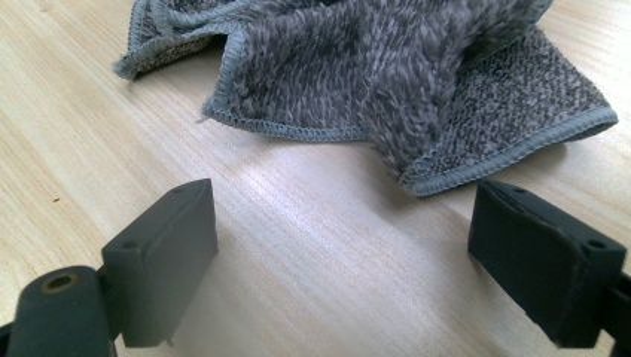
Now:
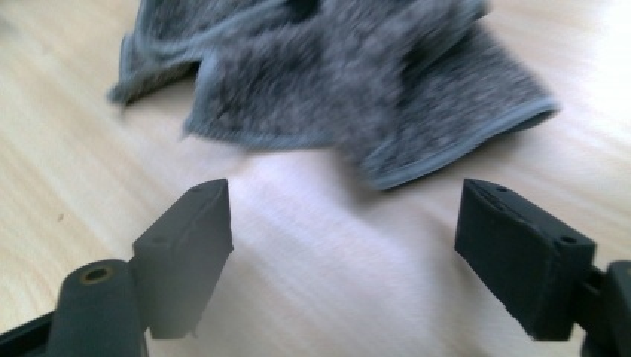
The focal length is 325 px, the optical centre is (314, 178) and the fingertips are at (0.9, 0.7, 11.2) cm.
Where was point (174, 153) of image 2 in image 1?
[187, 137]
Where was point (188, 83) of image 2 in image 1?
[204, 60]
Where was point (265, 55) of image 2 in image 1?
[298, 36]
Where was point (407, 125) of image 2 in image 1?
[449, 126]
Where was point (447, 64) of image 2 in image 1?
[494, 63]
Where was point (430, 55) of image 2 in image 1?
[488, 51]
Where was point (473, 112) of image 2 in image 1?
[524, 117]
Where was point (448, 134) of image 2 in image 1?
[495, 140]
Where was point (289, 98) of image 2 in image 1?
[317, 87]
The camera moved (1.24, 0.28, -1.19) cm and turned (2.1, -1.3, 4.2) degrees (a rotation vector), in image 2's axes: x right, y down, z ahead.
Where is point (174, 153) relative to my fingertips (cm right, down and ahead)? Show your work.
Match in image 1: (187, 137)
Lens distortion: small
With the camera's turn undone = (187, 137) rotated by (-2.1, 1.3, -4.2) degrees = (194, 158)
Shift in x = 194 − 174 = 20 px
Pixels from centre = 194 − 314 = -120 px
Depth = (focal length × move right − pixels from centre × move ahead) ÷ shift = (325 × 1.24 − (-120) × (-1.19)) ÷ 20 = (403 − 142.8) ÷ 20 = 260.2 ÷ 20 = 13.0 cm
Right of the camera = (x − centre x) × depth ÷ focal length = (174 − 314) × 13.0 ÷ 325 = -5.6 cm
Down from the camera = (y − centre y) × depth ÷ focal length = (153 − 178) × 13.0 ÷ 325 = -1.0 cm
From the fingertips = (right, down, depth) − fingertips = (-5.6, -1.0, 13.0) − (0.9, 0.7, 11.2) = (-6.5, -1.7, 1.8) cm
Between the fingers? no
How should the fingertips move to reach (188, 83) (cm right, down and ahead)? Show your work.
Match in image 1: (204, 60)
Lens distortion: small
With the camera's turn undone = (204, 60) rotated by (-2.1, 1.3, -4.2) degrees = (206, 82)
Shift in x = 206 − 188 = 18 px
Pixels from centre = 206 − 314 = -108 px
Depth = (focal length × move right − pixels from centre × move ahead) ÷ shift = (325 × 1.24 − (-108) × (-1.19)) ÷ 18 = (403 − 128.52) ÷ 18 = 274.48 ÷ 18 = 15.2 cm
Right of the camera = (x − centre x) × depth ÷ focal length = (188 − 314) × 15.2 ÷ 325 = -5.9 cm
Down from the camera = (y − centre y) × depth ÷ focal length = (83 − 178) × 15.2 ÷ 325 = -4.4 cm
From the fingertips = (right, down, depth) − fingertips = (-5.9, -4.4, 15.2) − (0.9, 0.7, 11.2) = (-6.8, -5.1, 4.0) cm
Between the fingers? no
